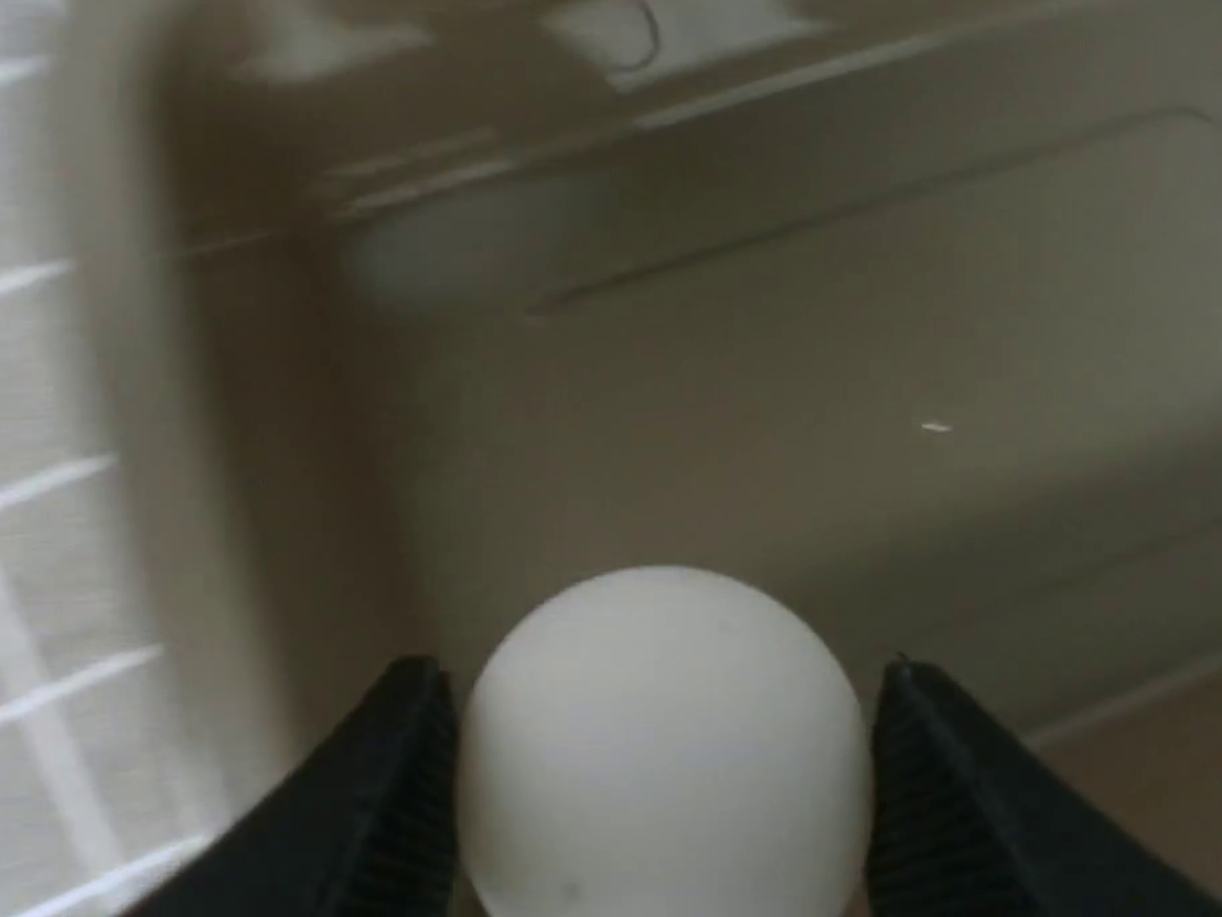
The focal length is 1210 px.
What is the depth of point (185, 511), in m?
0.24
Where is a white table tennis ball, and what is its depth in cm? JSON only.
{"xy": [665, 751], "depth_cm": 10.1}
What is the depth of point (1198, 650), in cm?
29.3
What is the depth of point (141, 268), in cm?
23.7
